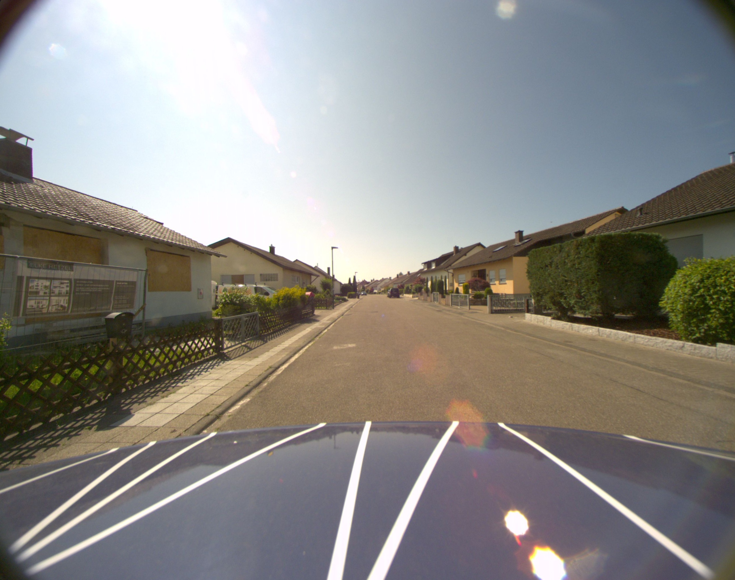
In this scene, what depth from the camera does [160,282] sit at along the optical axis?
33.8ft

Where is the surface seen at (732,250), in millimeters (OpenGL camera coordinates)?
(11999, 1408, -8529)

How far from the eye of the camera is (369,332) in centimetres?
997

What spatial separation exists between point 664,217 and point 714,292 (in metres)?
6.74

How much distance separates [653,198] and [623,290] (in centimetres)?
1044

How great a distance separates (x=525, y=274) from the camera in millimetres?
10726

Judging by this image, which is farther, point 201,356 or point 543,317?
point 543,317

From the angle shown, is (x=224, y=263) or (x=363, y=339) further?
(x=224, y=263)

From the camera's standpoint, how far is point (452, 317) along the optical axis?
47.8 ft

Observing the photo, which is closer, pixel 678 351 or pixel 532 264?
pixel 678 351

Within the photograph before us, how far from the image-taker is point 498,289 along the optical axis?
2436 centimetres

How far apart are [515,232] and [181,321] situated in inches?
1124

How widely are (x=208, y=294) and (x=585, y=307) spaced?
15.8m

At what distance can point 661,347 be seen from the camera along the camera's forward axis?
580 centimetres

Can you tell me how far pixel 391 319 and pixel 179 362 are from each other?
9.81 metres

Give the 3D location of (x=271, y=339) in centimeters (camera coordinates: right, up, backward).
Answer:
(-338, -161, -891)

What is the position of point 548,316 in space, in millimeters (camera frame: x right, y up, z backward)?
(7709, -1028, -11070)

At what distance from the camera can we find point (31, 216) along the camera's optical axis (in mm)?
5854

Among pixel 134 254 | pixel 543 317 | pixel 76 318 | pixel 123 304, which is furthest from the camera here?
pixel 543 317

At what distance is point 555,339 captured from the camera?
7.86 m

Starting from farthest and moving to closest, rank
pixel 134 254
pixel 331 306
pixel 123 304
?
pixel 331 306 → pixel 134 254 → pixel 123 304

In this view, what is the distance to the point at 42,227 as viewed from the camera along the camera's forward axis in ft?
21.8

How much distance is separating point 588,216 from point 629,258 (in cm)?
1818
